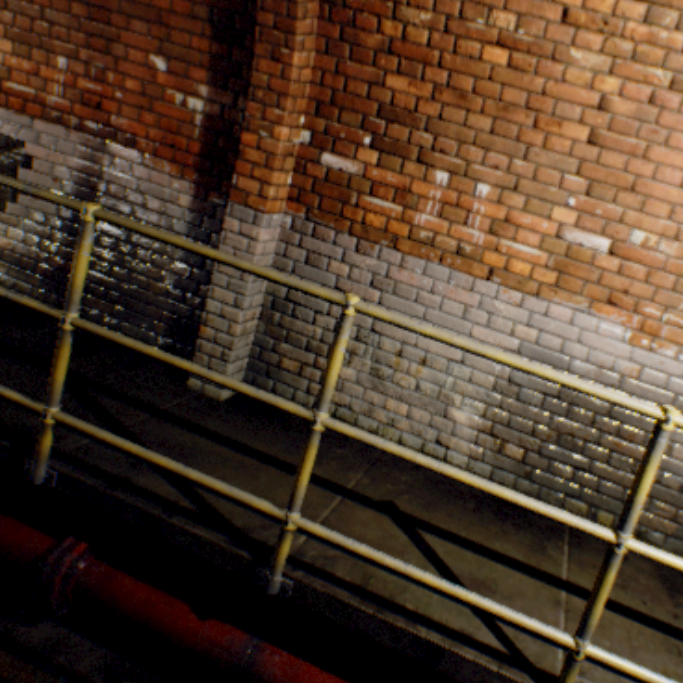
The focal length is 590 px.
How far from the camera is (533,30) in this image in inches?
113

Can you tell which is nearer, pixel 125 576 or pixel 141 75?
pixel 125 576

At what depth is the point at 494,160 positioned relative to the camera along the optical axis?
329 cm

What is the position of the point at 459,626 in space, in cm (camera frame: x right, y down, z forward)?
(52, 121, 262)

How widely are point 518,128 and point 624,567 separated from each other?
2.58 metres

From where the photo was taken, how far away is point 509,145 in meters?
3.22

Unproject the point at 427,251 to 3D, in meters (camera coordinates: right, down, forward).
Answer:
(0.54, -0.56, 3.60)

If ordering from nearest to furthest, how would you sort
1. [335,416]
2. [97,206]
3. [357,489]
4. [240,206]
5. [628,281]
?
1. [97,206]
2. [628,281]
3. [357,489]
4. [240,206]
5. [335,416]

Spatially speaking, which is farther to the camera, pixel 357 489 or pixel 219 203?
pixel 219 203

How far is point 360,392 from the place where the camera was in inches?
157

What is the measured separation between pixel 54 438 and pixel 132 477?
1.62ft

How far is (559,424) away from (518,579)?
95 centimetres

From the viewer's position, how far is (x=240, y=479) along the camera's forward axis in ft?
10.9

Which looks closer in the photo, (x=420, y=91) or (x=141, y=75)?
(x=420, y=91)

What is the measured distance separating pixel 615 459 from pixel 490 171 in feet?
6.14

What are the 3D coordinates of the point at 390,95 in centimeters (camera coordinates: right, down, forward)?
(30, -147, 342)

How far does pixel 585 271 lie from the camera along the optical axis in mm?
3244

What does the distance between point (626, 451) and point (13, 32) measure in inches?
196

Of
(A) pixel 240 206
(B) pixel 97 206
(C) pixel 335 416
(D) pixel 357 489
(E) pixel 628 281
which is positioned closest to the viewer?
(B) pixel 97 206

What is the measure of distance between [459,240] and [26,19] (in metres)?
3.40

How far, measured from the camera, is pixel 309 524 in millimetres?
2622

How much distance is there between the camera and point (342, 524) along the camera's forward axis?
10.3 feet

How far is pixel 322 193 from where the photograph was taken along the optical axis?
12.5 feet
